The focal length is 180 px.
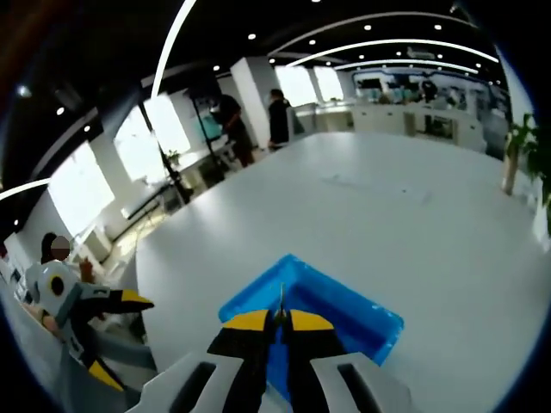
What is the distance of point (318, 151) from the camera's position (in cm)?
73.0

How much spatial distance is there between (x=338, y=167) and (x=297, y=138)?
3.831 feet

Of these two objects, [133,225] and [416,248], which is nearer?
[416,248]

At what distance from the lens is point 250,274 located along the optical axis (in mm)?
300

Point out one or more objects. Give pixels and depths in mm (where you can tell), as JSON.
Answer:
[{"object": "tweezers", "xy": [282, 297]}, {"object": "container", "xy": [343, 315], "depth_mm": 190}]

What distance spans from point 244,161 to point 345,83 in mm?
4940

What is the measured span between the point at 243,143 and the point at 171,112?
7.859 feet

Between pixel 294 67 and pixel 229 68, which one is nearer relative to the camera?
pixel 229 68

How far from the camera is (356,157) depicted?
58.1 centimetres

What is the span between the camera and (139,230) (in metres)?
2.79

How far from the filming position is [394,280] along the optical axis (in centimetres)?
20.6

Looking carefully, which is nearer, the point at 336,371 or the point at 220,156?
the point at 336,371

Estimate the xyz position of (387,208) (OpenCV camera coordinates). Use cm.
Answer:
(22.6, -2.4, 32.5)

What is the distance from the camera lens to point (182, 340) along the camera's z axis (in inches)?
8.43

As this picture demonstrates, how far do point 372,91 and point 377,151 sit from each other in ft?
14.99

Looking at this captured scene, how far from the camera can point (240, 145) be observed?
229.9 centimetres

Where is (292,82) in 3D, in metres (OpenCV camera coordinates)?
(0.400, -3.702, 3.839)

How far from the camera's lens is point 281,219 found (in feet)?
1.32
